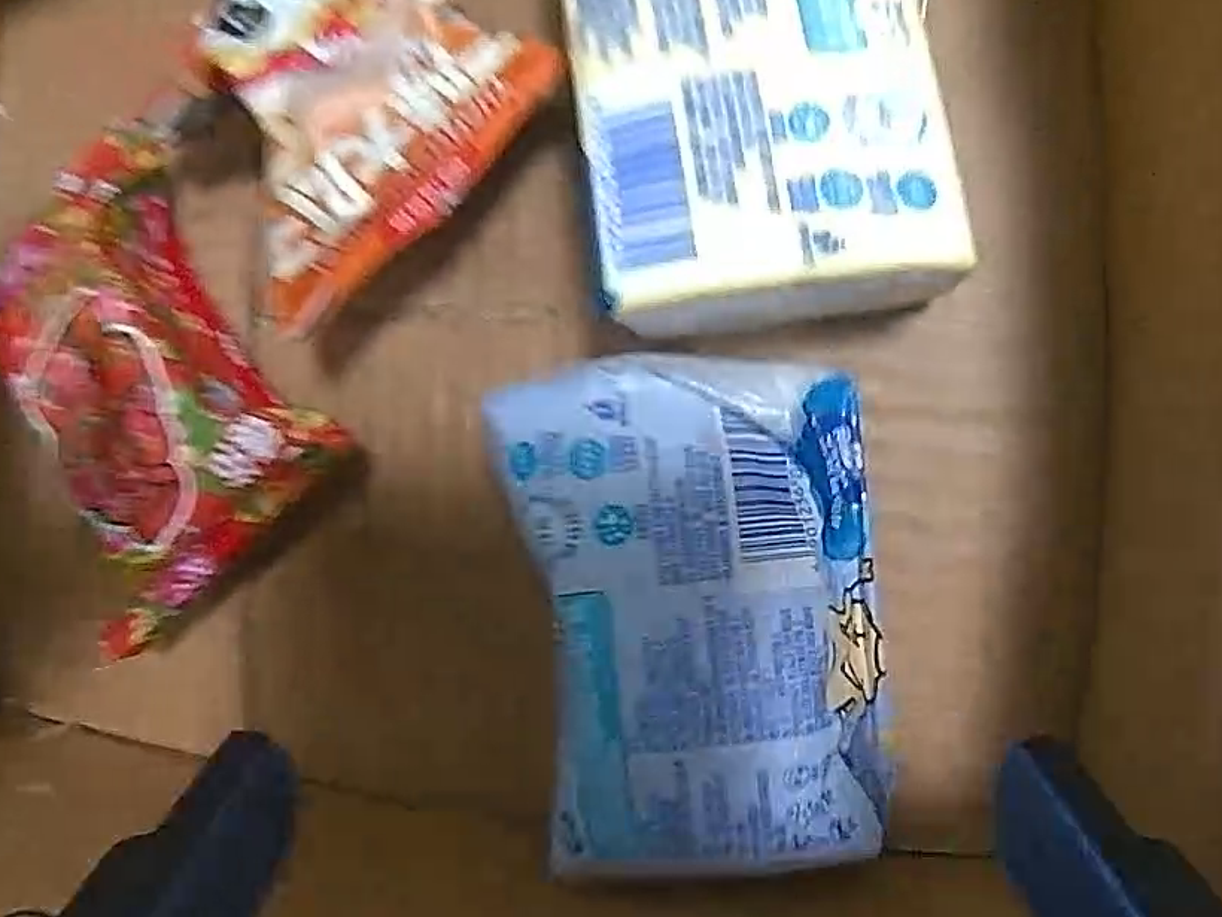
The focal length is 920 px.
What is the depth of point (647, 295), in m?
0.14
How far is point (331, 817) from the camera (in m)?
0.19
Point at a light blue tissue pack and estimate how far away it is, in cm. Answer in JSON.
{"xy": [708, 607], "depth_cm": 14.6}
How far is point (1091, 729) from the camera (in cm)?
16.4
